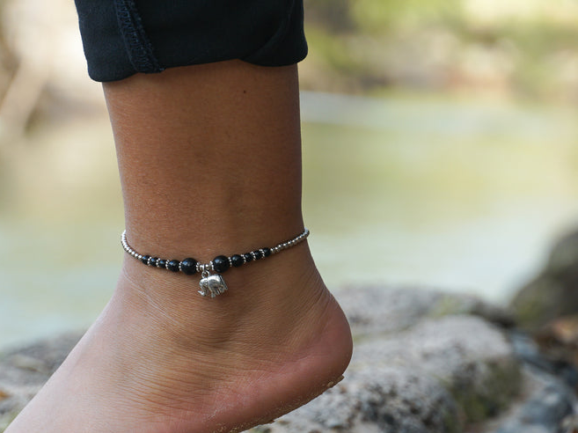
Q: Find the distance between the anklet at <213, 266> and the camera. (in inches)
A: 17.4 inches
